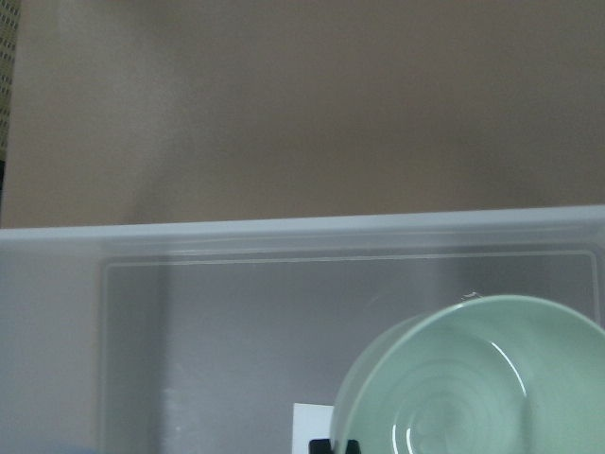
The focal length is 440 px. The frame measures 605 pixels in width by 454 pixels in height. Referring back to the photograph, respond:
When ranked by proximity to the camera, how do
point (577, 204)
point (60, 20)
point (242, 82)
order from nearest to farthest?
point (577, 204) < point (242, 82) < point (60, 20)

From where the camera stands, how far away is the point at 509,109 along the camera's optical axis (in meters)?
0.248

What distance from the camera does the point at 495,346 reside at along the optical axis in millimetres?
229

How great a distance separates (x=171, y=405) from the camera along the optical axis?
0.266 metres

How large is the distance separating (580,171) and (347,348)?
16.2 cm

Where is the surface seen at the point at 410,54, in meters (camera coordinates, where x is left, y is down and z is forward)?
(-0.063, -0.103, 0.259)

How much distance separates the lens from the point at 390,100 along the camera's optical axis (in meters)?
0.259

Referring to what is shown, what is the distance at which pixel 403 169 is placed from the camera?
0.837ft

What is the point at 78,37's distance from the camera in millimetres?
293

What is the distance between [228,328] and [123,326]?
6.8cm

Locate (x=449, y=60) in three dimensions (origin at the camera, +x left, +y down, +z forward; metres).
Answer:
(-0.085, -0.098, 0.255)

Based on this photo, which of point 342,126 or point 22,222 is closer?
point 342,126

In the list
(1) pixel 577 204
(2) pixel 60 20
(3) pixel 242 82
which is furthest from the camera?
(2) pixel 60 20

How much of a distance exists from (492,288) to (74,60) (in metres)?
0.300

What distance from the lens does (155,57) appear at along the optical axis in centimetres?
28.3

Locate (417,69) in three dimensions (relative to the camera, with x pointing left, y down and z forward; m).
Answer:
(-0.067, -0.094, 0.258)

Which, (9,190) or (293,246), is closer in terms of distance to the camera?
(293,246)

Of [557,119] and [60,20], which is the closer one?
[557,119]

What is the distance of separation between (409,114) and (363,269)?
94mm

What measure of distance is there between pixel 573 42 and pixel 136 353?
1.030 feet

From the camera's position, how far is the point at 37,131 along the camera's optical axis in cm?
29.3

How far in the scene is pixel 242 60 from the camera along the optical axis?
0.901 feet

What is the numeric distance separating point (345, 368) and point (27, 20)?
1.026ft
